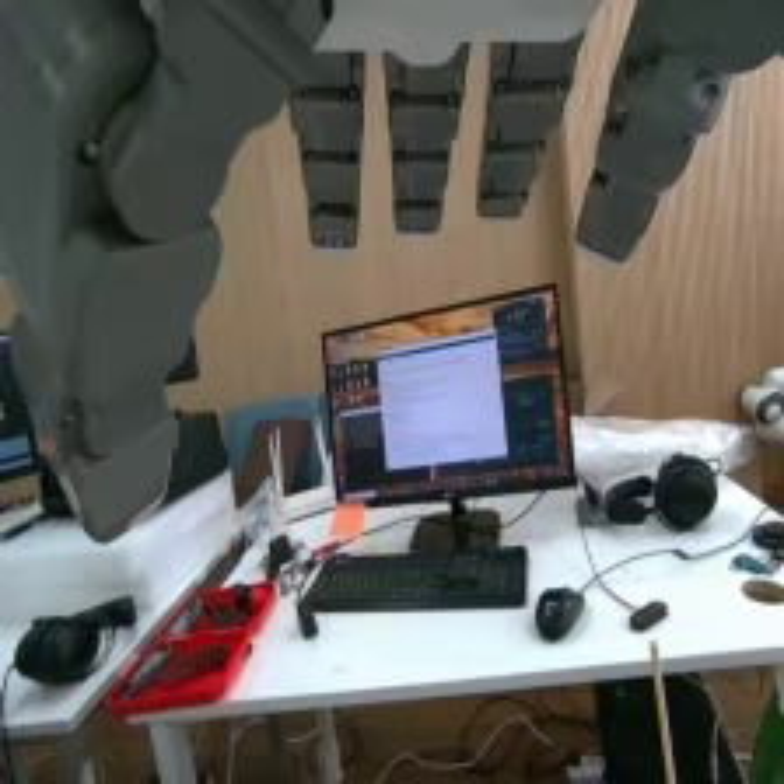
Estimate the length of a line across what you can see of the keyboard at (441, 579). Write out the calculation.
True span: about 41.4 cm
Edge pixels: (316, 583), (526, 577)
Span in pixels = sqrt((526 - 316)^2 + (583 - 577)^2) = 210 px
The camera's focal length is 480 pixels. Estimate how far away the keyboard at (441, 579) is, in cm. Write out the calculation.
Depth = focal length * true span / span in pixels = 480 * 41.4 / 210 = 94.6 cm
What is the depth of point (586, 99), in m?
2.24
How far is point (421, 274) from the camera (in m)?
2.54
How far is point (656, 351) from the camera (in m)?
2.31
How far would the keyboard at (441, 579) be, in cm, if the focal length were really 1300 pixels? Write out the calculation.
Depth = focal length * true span / span in pixels = 1300 * 41.4 / 210 = 256.3 cm
